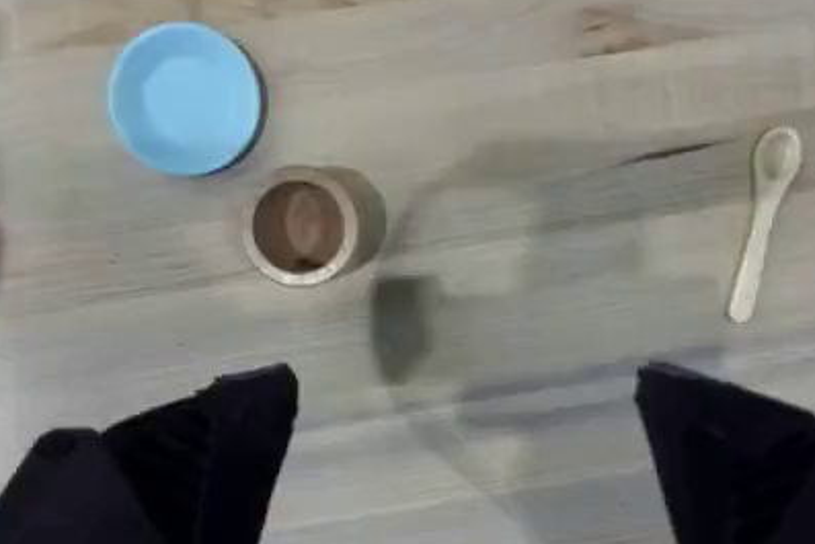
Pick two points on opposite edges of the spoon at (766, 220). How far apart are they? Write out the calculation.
Physical size ≈ 10.7 cm
Opposite edges: (751, 317), (781, 126)
Apparent size = √((781 - 751)² + (317 - 126)²) = 193 px
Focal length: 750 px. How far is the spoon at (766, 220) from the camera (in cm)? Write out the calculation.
Distance from the camera = focal length · physical size / apparent size = 750 · 10.7 / 193 = 41.6 cm
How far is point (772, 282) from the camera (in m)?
0.431
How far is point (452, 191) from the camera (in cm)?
41.7
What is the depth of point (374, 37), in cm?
40.6
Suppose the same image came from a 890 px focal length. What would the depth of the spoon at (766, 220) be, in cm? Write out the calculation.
Distance from the camera = focal length · physical size / apparent size = 890 · 10.7 / 193 = 49.3 cm
